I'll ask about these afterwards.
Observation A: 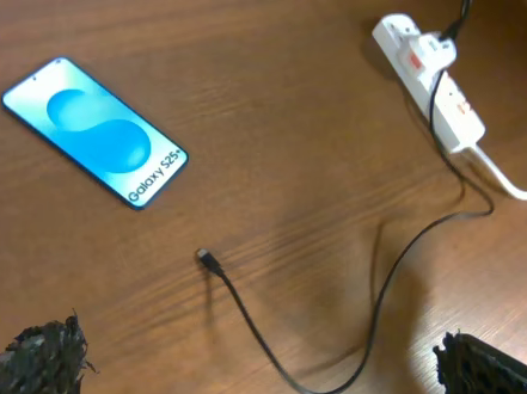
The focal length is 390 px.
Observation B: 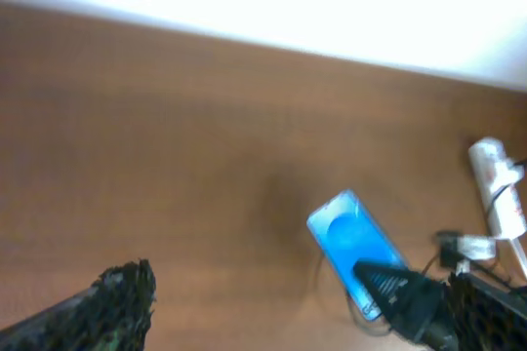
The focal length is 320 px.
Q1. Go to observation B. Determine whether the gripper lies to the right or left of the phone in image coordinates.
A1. Left

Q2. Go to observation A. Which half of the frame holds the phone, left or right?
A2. Left

